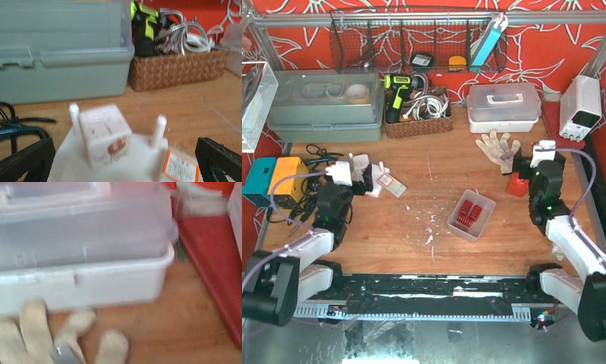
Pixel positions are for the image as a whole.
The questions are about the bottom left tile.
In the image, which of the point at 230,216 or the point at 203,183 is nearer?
the point at 230,216

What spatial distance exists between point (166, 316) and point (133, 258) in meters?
0.09

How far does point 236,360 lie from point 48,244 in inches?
9.40

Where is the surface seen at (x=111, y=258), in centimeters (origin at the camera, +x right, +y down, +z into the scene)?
(-1.0, -1.7, 38.5)

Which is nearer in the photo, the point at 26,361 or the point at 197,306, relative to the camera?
the point at 26,361

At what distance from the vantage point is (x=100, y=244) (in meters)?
0.37

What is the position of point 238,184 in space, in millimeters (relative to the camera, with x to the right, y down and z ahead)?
(168, -126, 478)

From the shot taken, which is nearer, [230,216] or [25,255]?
[25,255]

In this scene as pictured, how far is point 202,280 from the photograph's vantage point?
0.46 m

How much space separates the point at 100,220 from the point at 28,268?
0.308ft

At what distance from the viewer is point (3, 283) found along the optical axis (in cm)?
37.8

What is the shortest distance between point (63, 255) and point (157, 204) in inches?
4.49

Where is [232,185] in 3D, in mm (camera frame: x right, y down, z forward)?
(184, -144, 552)

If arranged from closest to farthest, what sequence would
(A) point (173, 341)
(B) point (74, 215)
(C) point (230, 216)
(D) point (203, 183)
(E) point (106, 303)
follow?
1. (B) point (74, 215)
2. (A) point (173, 341)
3. (E) point (106, 303)
4. (C) point (230, 216)
5. (D) point (203, 183)

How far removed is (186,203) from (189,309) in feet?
0.64

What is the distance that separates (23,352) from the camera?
38.1 centimetres

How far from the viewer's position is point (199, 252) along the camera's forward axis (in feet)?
1.52

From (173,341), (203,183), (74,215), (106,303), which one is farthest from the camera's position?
(203,183)

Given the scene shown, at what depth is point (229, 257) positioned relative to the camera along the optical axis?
449 millimetres

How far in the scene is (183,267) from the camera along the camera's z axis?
498 millimetres

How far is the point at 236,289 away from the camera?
40.5 cm

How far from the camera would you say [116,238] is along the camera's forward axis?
0.37 metres

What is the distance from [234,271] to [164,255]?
0.319ft
